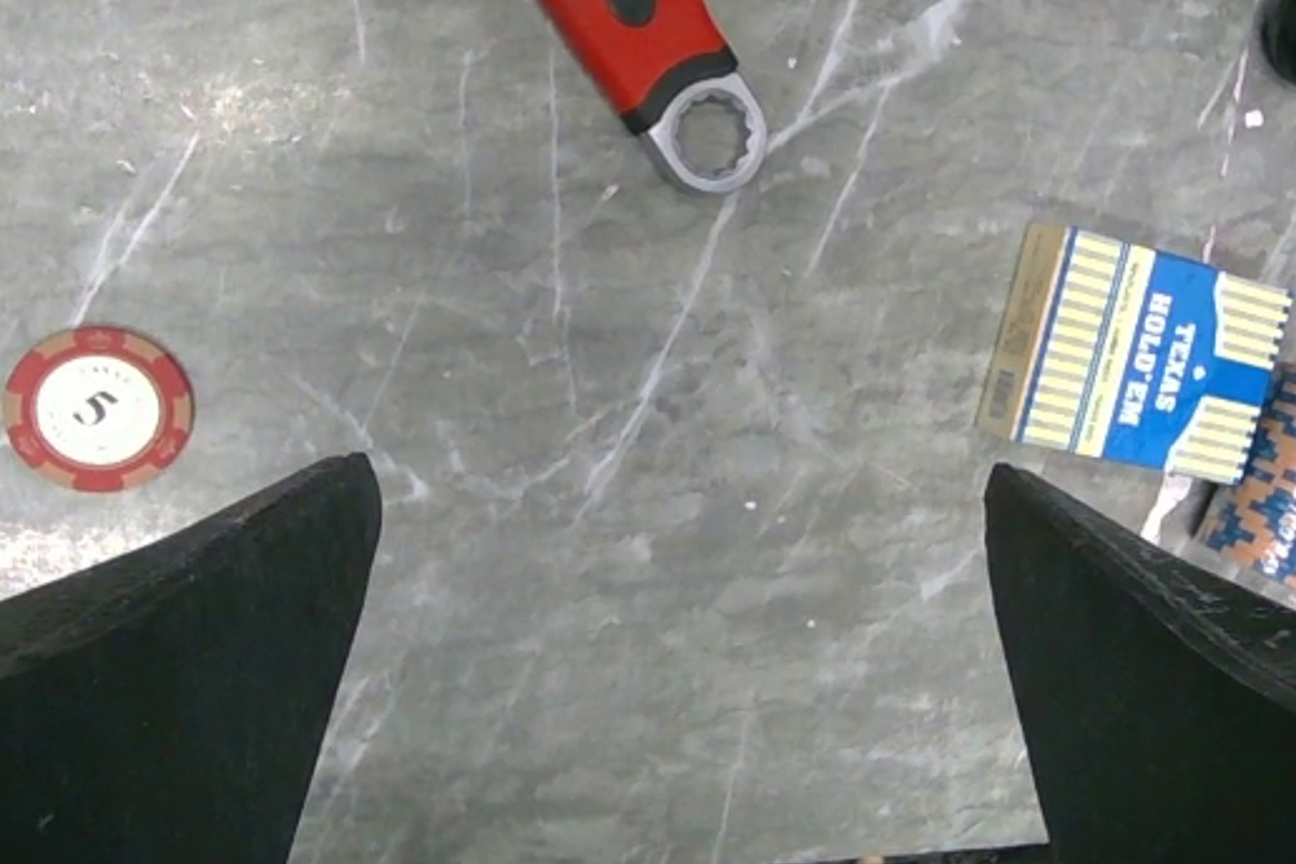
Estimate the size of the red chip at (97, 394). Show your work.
Real size ≈ 3.9 cm
Edge pixels: (97, 327), (97, 491)
Size in the image = 491 - 327 = 164 px
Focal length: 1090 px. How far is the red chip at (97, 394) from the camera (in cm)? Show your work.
Depth = focal length * real size / size in the image = 1090 * 3.9 / 164 = 25.9 cm
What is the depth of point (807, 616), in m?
0.330
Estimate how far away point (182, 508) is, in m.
0.267
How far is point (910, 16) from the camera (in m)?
0.308
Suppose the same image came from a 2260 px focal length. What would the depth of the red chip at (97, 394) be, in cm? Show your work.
Depth = focal length * real size / size in the image = 2260 * 3.9 / 164 = 53.7 cm
